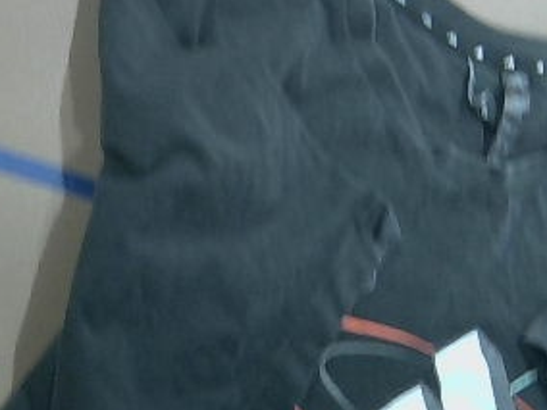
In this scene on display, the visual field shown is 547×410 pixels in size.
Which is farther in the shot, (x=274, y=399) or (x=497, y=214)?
(x=497, y=214)

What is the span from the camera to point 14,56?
14.64 inches

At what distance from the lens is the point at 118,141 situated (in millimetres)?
366

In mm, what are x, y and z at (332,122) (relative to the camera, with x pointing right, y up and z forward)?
(28, 40, 452)

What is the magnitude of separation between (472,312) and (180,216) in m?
0.185

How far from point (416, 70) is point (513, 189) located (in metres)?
0.087

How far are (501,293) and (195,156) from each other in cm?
20.8

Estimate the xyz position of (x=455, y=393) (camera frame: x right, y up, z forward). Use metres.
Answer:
(0.094, -0.098, 0.467)

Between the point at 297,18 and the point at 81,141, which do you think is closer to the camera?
the point at 81,141

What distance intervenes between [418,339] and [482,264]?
63 mm

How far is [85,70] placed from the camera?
0.390 metres

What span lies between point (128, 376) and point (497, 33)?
299mm

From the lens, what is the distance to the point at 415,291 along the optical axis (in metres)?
0.464

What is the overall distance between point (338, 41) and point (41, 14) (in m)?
0.151

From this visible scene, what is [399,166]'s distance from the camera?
1.552 feet

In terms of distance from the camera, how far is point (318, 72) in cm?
44.9

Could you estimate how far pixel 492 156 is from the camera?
0.508m

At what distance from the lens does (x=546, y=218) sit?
52.8cm

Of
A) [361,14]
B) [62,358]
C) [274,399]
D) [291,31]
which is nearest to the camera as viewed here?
[62,358]

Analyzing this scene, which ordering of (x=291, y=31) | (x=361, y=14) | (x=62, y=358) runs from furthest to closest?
1. (x=361, y=14)
2. (x=291, y=31)
3. (x=62, y=358)

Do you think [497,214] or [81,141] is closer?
[81,141]

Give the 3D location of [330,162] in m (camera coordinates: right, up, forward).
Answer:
(0.027, 0.020, 0.448)

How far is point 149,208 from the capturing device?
375 mm
